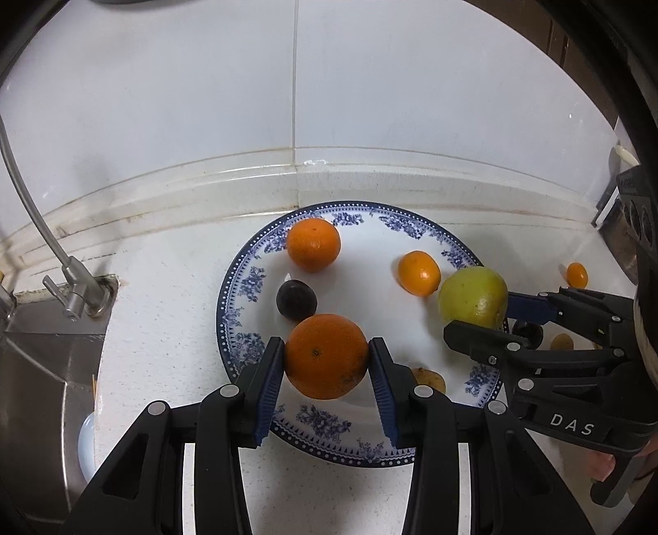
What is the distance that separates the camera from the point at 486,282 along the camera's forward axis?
0.14 meters

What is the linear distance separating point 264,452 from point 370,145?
26.3cm

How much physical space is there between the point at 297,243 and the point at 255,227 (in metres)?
0.08

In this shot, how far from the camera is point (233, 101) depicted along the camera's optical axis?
16.2 cm

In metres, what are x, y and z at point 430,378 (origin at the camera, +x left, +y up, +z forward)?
(-0.060, -0.057, 0.128)

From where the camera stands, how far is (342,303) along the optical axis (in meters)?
0.18

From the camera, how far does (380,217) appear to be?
23.3 cm

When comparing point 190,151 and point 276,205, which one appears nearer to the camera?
point 190,151

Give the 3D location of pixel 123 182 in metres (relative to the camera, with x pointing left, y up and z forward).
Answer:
(0.209, 0.100, 0.185)

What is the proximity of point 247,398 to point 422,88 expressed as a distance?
0.26m

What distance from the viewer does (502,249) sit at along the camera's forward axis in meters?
0.24

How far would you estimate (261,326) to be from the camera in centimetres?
15.9

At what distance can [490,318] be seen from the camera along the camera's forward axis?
0.431 feet

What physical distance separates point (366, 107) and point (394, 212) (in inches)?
4.19

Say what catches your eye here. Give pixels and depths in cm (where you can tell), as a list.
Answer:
- dark plum [296,300]: 15.8 cm
- small orange fruit [576,275]
- green-yellow fruit [471,295]: 13.8 cm
- smaller mandarin [419,273]: 17.4 cm
- blue-patterned white plate [329,428]: 12.1 cm
- small yellowish fruit [429,378]: 12.8 cm

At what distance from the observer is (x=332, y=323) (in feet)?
0.37

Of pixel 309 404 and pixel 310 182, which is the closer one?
pixel 309 404

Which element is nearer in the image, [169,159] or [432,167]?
[169,159]
